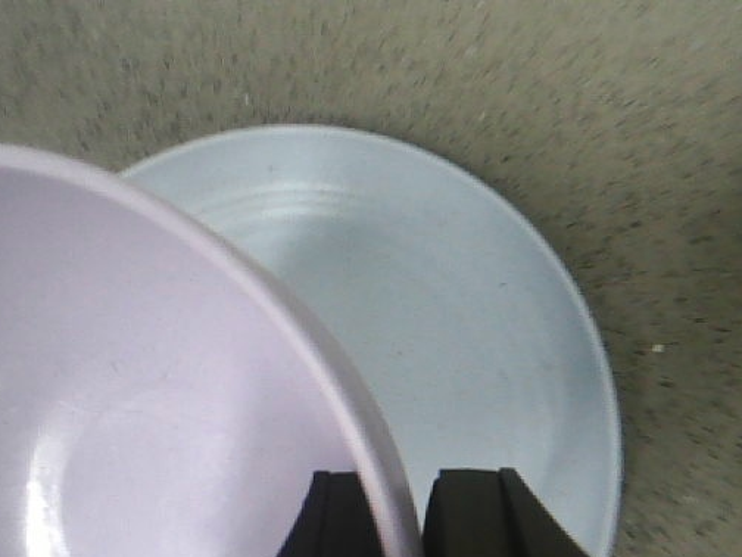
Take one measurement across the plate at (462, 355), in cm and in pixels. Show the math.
Physical span ~ 18.2 cm
Edges: (264, 127), (613, 530)
Apparent span = sqrt((613 - 264)**2 + (530 - 127)**2) = 533 px
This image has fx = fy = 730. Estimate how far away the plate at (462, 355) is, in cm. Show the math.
Depth = focal length * physical span / apparent span = 730 * 18.2 / 533 = 24.9 cm
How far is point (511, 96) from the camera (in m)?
0.300
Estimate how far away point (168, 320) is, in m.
0.148
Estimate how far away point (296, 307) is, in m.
0.106
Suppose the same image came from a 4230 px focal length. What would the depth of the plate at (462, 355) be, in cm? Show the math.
Depth = focal length * physical span / apparent span = 4230 * 18.2 / 533 = 144.4 cm
